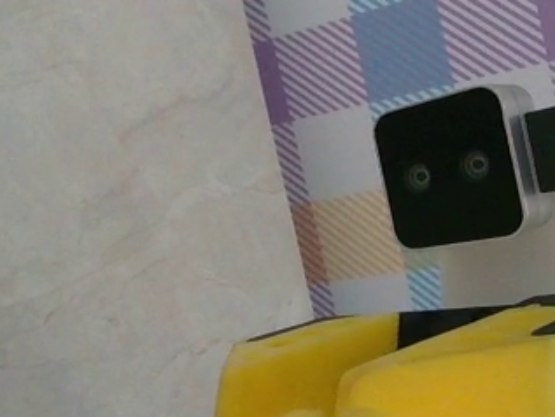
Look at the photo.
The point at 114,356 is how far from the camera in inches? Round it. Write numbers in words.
Seventeen inches.
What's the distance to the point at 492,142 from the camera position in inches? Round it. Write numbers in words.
Seven inches.
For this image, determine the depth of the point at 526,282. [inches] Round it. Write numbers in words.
Eight inches.
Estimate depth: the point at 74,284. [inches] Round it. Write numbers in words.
Seventeen inches.
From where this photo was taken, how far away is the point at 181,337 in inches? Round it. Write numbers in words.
Twenty inches.
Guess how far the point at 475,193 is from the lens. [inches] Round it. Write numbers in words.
Seven inches.
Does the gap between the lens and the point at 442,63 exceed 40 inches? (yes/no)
No.
